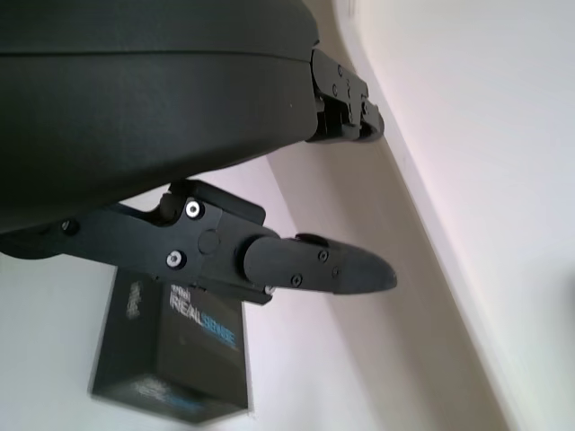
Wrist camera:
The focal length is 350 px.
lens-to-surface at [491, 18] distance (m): 0.448
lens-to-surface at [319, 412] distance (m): 0.357
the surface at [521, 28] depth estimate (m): 0.445
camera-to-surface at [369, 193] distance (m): 0.482
